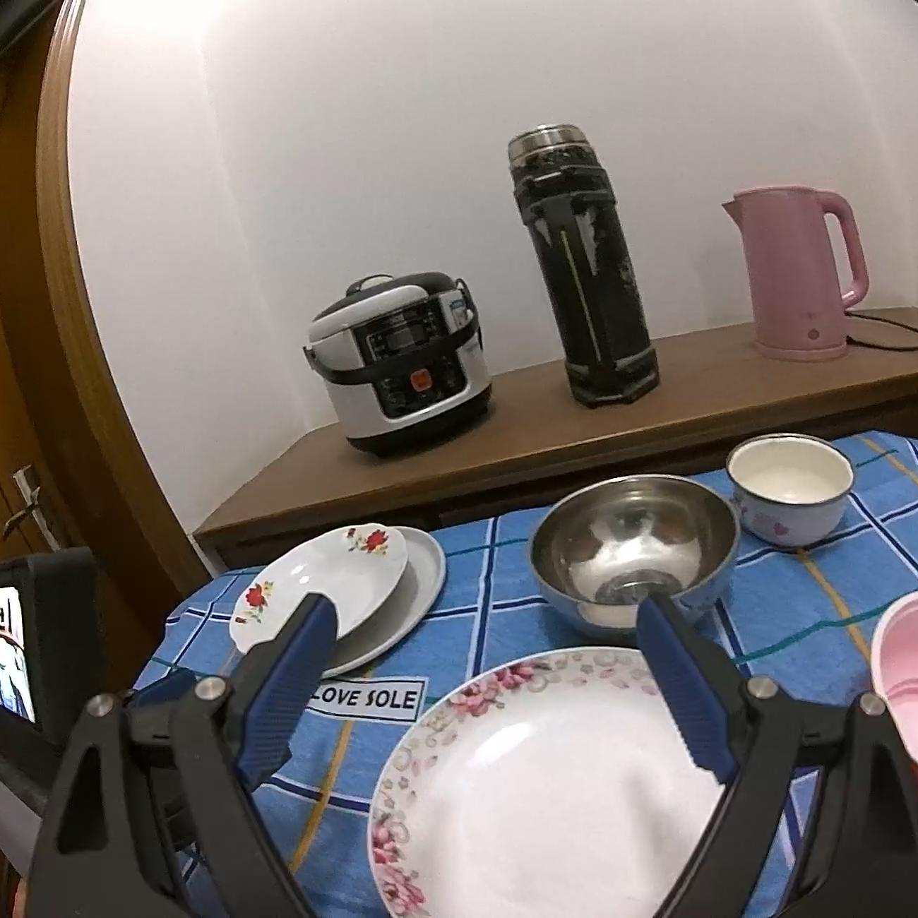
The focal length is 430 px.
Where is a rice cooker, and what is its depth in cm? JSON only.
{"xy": [402, 361], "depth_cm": 46.7}
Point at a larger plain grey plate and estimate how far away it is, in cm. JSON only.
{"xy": [426, 573], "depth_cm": 36.9}
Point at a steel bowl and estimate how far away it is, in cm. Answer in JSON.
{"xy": [638, 551], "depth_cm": 27.2}
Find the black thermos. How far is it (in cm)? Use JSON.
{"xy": [589, 276], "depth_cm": 39.9}
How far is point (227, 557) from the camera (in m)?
0.549
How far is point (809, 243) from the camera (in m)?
0.360
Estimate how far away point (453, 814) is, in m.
0.163
